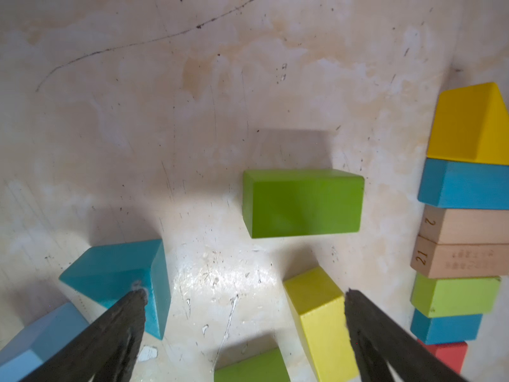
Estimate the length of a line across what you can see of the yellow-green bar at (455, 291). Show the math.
Actual span ≈ 2.9 cm
Edges: (454, 315), (456, 278)
Span in pixels = √((456 - 454)² + (315 - 278)²) = 37 px
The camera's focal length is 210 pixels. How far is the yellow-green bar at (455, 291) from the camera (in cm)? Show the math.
Distance = focal length × actual span / span in pixels = 210 × 2.9 / 37 = 16.5 cm
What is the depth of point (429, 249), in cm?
15.3
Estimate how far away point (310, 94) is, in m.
0.13
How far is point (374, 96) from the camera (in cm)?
13.7
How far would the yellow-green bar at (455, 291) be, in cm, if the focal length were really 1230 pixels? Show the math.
Distance = focal length × actual span / span in pixels = 1230 × 2.9 / 37 = 96.4 cm
